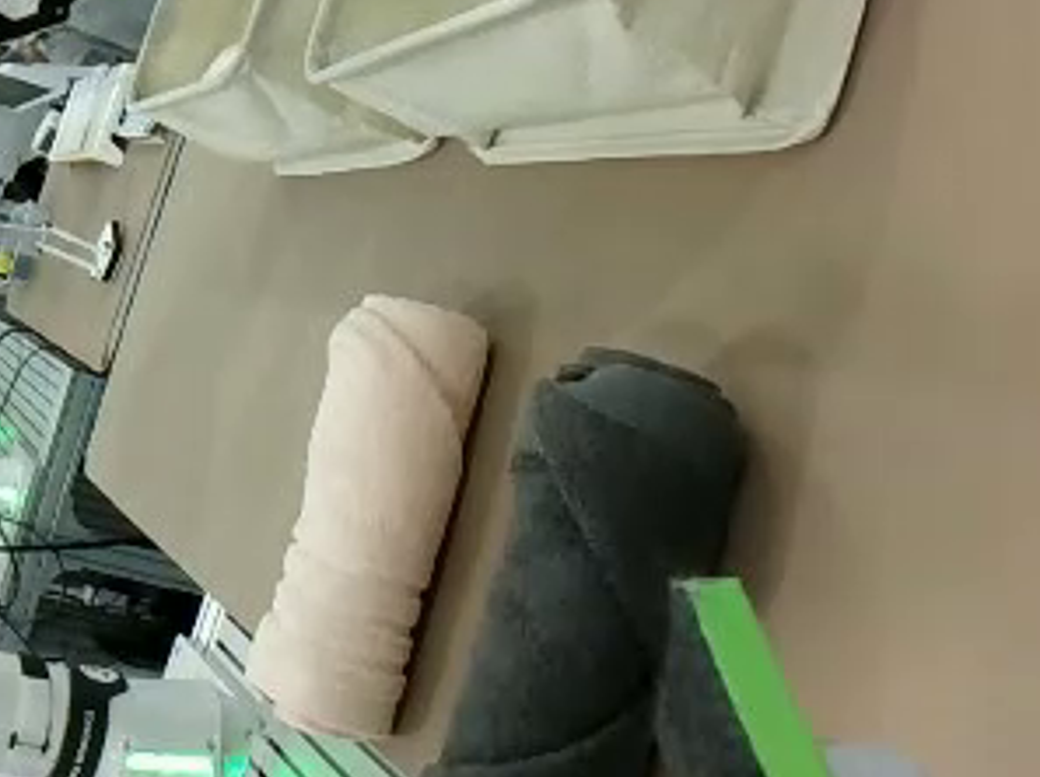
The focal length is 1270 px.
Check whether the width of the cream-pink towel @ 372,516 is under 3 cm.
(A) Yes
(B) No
(B)
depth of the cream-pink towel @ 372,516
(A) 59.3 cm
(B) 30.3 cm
(A)
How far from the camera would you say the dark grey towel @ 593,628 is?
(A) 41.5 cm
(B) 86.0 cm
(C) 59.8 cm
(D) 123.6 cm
(A)
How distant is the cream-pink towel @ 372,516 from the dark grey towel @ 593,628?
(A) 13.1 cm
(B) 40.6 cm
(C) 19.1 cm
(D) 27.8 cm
(C)
